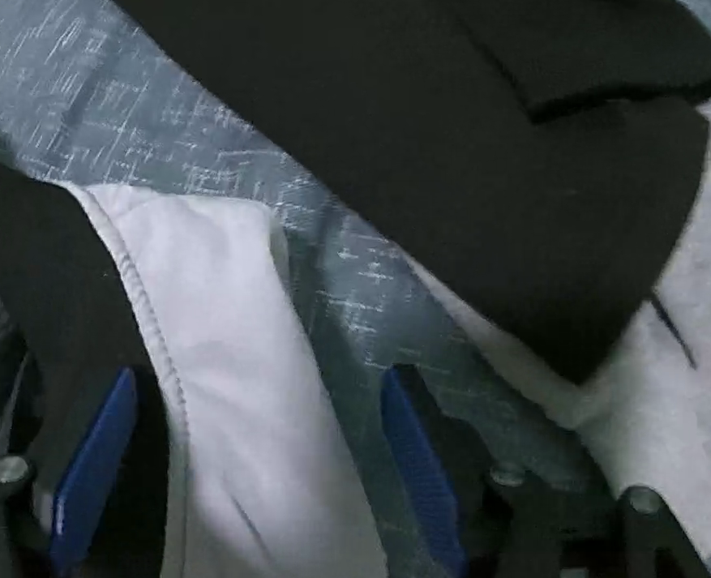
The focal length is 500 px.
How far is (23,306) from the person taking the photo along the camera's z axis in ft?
0.364

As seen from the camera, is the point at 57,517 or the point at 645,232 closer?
the point at 57,517

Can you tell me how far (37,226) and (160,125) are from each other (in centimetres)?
7.5

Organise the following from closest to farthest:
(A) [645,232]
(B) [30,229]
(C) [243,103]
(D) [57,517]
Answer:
1. (D) [57,517]
2. (B) [30,229]
3. (A) [645,232]
4. (C) [243,103]

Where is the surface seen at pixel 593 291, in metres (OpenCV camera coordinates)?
(0.070, 0.002, 0.135)

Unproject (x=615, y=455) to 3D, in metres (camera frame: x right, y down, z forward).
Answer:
(0.081, 0.051, 0.132)

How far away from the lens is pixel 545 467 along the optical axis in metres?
0.142

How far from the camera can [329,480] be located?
100 mm

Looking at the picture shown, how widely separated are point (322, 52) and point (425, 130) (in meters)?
0.049

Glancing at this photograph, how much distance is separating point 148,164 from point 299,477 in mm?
128

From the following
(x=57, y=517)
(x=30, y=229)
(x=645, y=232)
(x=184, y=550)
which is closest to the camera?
(x=57, y=517)

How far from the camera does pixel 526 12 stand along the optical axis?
0.163 m

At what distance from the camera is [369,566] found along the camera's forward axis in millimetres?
97

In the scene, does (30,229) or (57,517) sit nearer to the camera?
(57,517)

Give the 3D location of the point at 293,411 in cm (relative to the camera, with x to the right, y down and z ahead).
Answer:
(-1.2, 2.6, 10.2)

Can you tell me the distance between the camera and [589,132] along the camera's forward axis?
149 millimetres

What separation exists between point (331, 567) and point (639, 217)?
0.130m

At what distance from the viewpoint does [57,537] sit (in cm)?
6.0

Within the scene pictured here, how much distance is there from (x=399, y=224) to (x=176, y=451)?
0.091 metres

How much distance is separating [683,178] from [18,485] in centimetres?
19.4

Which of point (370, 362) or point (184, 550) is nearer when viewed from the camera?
point (184, 550)

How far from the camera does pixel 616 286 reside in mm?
134

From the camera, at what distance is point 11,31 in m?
0.190
